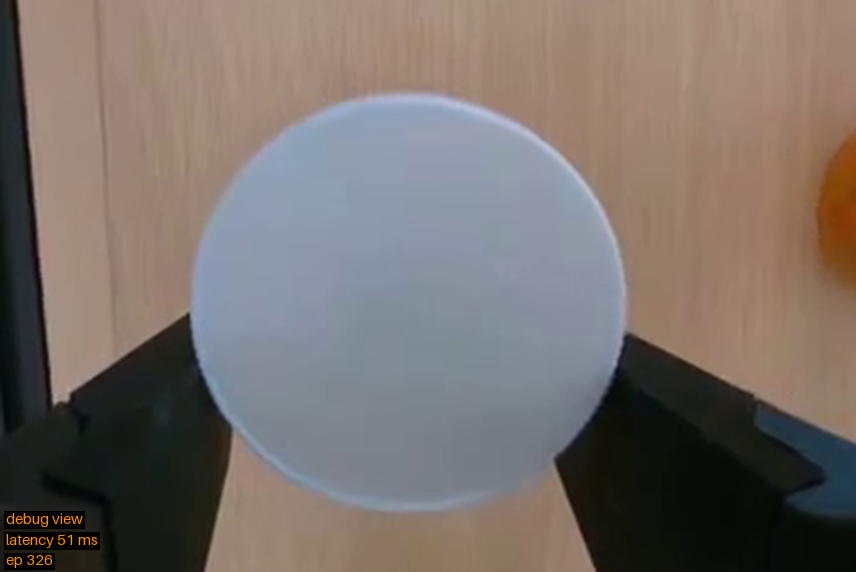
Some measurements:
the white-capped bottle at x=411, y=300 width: 4 cm
